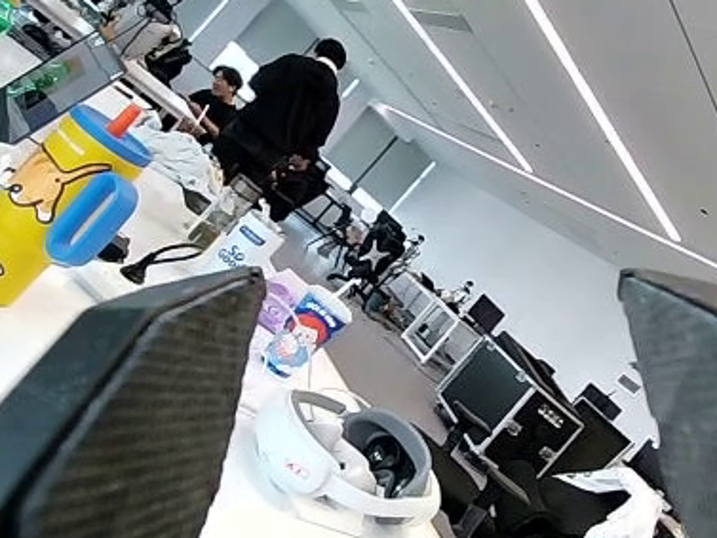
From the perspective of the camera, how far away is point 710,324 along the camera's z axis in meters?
0.066

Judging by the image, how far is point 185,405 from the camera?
78 millimetres

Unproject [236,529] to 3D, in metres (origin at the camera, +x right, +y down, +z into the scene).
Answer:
(-0.112, 0.247, 0.578)

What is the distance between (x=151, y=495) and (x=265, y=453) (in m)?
0.652

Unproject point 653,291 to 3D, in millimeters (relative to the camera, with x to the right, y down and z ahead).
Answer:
(43, 3, 80)

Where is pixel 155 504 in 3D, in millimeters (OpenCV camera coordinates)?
(-23, 27, 72)

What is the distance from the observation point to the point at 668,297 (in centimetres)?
7.5

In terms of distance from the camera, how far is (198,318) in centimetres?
8.0

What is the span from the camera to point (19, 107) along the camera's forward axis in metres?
0.991

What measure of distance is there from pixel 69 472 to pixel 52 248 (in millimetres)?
586

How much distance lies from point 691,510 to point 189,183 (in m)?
1.781

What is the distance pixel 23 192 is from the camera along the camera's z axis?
0.585 metres

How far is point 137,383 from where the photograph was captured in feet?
0.223

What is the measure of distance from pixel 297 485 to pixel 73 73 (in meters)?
0.769

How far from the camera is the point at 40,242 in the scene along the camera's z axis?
595mm

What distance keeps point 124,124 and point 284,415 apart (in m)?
0.360

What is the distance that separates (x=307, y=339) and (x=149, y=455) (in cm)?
91.3

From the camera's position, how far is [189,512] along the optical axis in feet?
0.263
